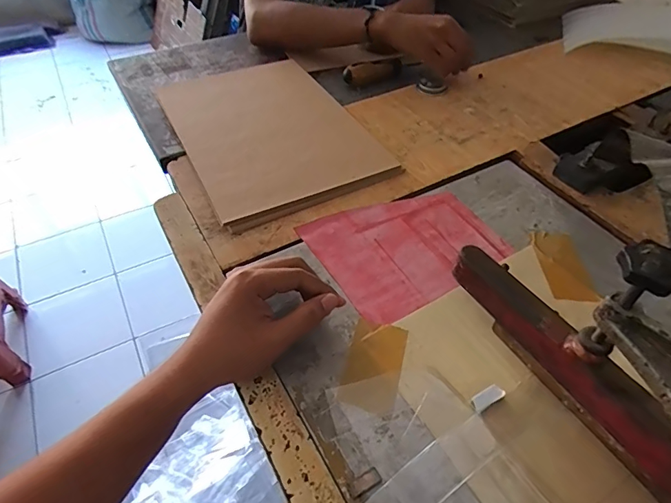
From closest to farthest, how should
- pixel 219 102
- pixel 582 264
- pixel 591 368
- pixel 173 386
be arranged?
1. pixel 591 368
2. pixel 173 386
3. pixel 582 264
4. pixel 219 102

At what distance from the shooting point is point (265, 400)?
37.3 cm

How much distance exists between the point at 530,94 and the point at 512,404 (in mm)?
545

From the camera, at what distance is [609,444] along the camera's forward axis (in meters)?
0.337

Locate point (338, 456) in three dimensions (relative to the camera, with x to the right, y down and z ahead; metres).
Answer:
(0.002, 0.156, 0.339)

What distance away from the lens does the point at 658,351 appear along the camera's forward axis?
10.68 inches

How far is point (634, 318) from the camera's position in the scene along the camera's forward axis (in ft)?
0.912

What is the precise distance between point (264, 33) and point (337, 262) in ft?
1.761

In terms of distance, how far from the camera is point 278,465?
340 millimetres

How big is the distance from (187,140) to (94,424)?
0.389 meters

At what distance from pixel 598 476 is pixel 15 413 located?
5.208ft

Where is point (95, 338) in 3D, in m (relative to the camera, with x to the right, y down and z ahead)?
(-0.963, 0.350, 1.787)

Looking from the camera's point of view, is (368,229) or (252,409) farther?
(368,229)

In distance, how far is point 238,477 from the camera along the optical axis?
1064 mm

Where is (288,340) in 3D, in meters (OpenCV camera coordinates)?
(-0.039, 0.073, 0.369)

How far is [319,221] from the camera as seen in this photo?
1.694ft

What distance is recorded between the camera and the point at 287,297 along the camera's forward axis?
0.427m

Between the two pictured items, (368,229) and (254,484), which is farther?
(254,484)

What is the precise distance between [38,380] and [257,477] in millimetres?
784

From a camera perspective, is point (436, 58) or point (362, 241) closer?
point (362, 241)

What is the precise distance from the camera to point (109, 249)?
174.7cm

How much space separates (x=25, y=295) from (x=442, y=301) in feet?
5.593

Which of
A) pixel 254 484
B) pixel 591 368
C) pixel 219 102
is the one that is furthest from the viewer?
pixel 254 484
